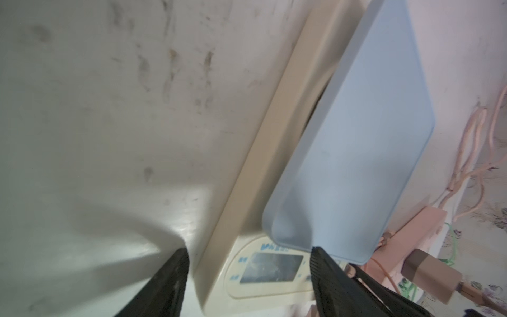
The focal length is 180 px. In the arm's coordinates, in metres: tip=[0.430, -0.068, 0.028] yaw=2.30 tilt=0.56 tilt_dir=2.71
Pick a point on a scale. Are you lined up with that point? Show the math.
Scale: at (250, 274)
Spot straight below the gripper: (250, 256)
Error right in the image ≈ 0.001 m
Error up in the image ≈ -0.011 m
Image right, in the arm's axes = (cos(yaw), sin(yaw)) = (cos(2.30), sin(2.30)) = (-0.666, 0.746)
Image up, in the arm's axes = (-sin(yaw), cos(yaw)) = (-0.746, -0.666)
Move = error right · image right + error up · image up = 0.001 · (-0.666, 0.746) + (-0.011) · (-0.746, -0.666) = (0.008, 0.008) m
Target = tip + move = (0.430, -0.068) + (0.008, 0.008) = (0.438, -0.060) m
Distance to move = √(0.008² + 0.008²) = 0.011 m
Lined up (within 0.02 m)? 0.011 < 0.02, so yes
